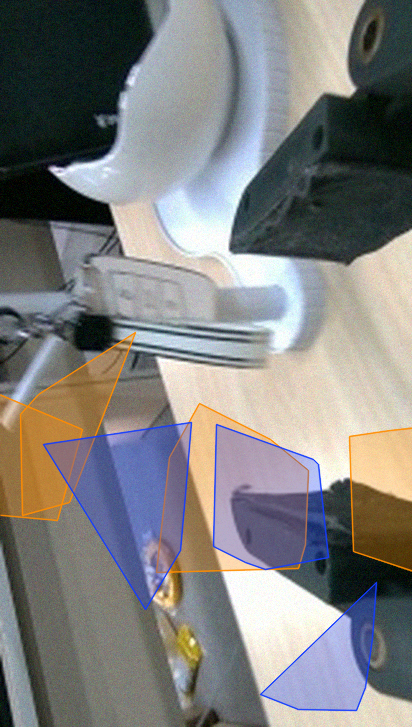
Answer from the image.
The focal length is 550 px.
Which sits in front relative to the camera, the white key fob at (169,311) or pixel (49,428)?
The white key fob at (169,311).

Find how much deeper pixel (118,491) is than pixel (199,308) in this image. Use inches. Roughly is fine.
Around 54 inches.

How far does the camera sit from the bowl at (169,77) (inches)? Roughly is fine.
Around 12 inches.

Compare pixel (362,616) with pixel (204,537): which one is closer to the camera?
Pixel (362,616).

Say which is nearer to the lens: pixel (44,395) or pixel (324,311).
Pixel (324,311).

